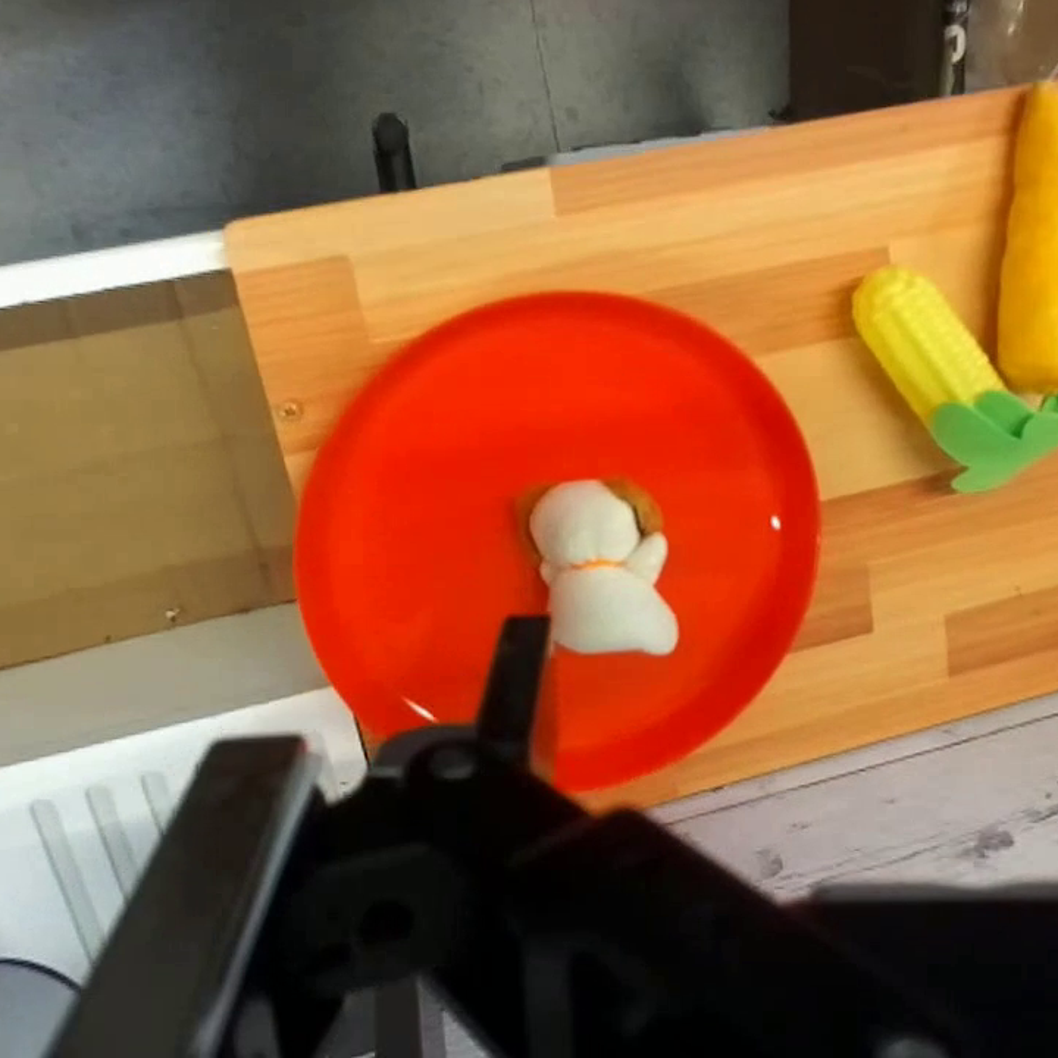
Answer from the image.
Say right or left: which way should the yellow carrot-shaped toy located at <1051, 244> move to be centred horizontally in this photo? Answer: left
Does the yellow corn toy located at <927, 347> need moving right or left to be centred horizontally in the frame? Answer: left
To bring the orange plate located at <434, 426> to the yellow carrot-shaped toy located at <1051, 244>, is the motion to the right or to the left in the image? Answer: right
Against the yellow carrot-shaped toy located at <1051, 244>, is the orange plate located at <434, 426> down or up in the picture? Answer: down
